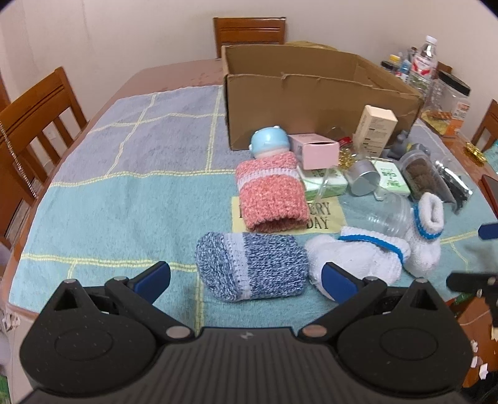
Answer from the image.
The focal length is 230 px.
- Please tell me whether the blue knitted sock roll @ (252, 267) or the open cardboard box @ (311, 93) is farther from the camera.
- the open cardboard box
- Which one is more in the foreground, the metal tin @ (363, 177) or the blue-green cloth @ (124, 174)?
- the metal tin
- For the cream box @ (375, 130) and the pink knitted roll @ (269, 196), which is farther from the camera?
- the cream box
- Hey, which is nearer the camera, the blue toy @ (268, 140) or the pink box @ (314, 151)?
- the pink box
